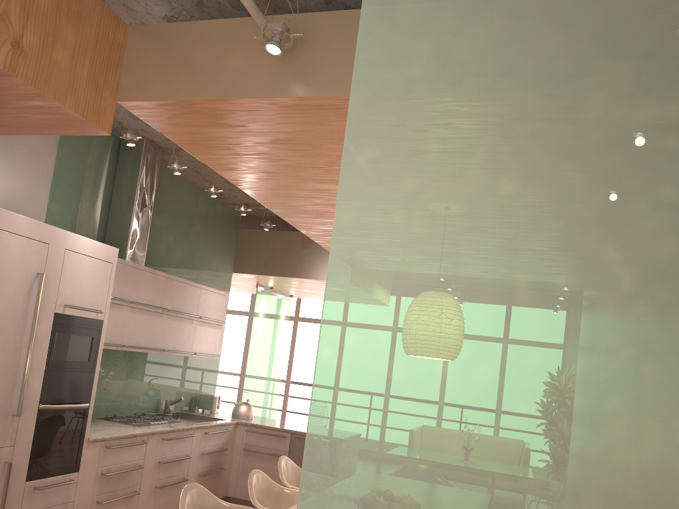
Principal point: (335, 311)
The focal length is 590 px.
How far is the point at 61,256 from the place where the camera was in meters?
3.78

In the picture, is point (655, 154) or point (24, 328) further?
point (24, 328)

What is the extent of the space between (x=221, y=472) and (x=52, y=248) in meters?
3.25

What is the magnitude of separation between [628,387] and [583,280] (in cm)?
22

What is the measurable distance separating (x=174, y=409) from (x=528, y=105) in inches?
230

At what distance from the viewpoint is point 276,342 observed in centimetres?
898

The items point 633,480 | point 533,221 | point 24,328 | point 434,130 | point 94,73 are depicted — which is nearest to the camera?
point 633,480

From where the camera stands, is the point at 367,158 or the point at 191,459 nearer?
the point at 367,158

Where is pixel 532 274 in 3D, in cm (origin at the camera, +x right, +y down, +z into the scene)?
(40, -7, 119)

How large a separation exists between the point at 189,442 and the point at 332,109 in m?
3.77

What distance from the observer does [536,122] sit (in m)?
1.23

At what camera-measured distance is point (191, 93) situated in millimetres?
2777

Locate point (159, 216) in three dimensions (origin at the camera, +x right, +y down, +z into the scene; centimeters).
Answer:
(-176, -95, 587)

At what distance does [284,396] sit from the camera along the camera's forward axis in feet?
38.3

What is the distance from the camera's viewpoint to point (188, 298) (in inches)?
229

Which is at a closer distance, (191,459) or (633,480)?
(633,480)

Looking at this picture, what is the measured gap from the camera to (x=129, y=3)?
3.11m

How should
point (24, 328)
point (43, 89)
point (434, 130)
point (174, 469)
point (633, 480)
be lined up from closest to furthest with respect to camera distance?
1. point (633, 480)
2. point (434, 130)
3. point (43, 89)
4. point (24, 328)
5. point (174, 469)

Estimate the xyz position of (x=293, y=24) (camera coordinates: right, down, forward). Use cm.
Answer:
(-19, -130, 265)

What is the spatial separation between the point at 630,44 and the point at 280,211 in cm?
364

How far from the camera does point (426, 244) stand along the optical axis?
4.15 ft

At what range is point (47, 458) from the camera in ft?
12.6

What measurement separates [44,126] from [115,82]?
1.35 ft
